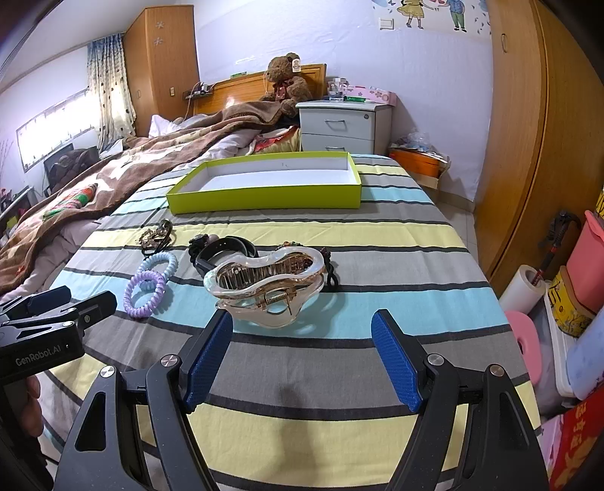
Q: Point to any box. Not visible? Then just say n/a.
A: (264, 196)
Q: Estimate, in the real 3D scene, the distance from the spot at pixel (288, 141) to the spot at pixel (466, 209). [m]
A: 1.183 meters
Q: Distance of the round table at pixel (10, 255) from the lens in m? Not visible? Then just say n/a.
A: n/a
